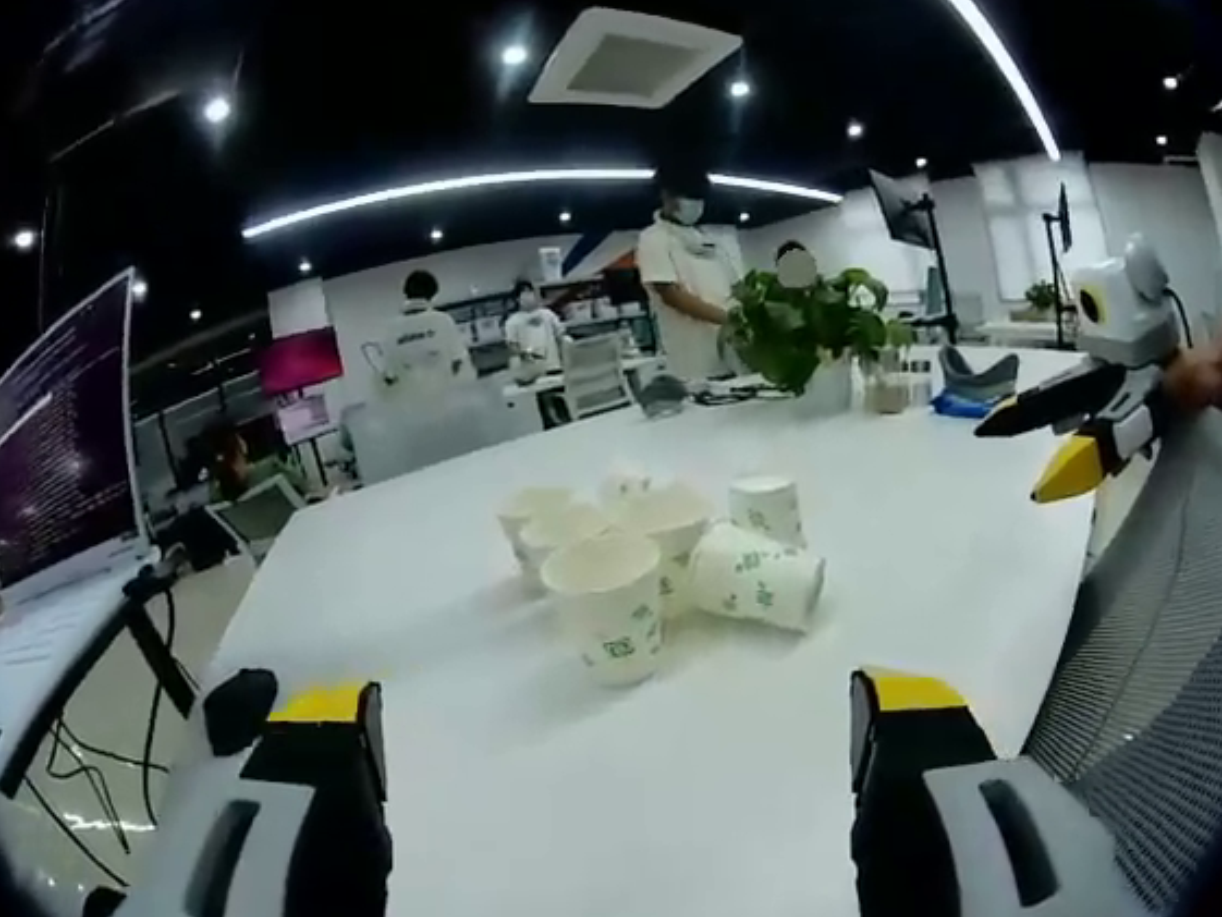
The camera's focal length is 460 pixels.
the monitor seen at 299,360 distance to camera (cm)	292.0
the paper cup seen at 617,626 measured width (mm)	60
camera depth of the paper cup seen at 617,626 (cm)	26.1
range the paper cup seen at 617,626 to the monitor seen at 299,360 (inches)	146.4
